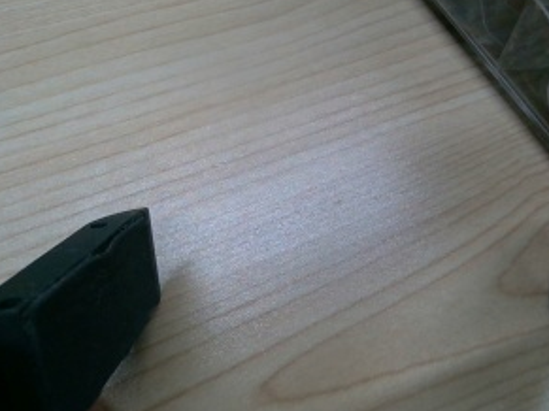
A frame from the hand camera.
Question: Say the depth of point (472, 227). In cm, please. Just the number.
Answer: 13

Question: Depth-wise, point (266, 42) or point (389, 213): which comes first?
Answer: point (389, 213)

Question: How much distance separates the camera from point (221, 319), in cm? Just the number.
Answer: 13

Question: Range to point (548, 408), in cm? Just the number.
Answer: 11

